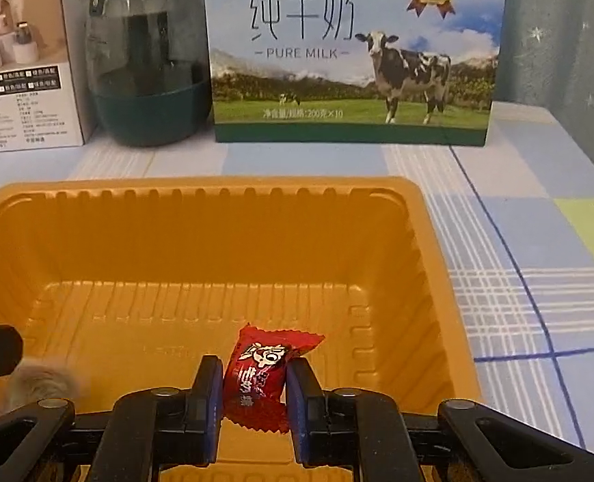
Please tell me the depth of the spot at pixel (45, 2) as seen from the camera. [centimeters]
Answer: 40.7cm
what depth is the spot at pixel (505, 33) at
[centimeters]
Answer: 61.1cm
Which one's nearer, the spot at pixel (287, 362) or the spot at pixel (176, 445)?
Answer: The spot at pixel (176, 445)
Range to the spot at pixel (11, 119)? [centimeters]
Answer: 47.3cm
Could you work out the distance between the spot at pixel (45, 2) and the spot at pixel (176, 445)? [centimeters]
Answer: 47.0cm
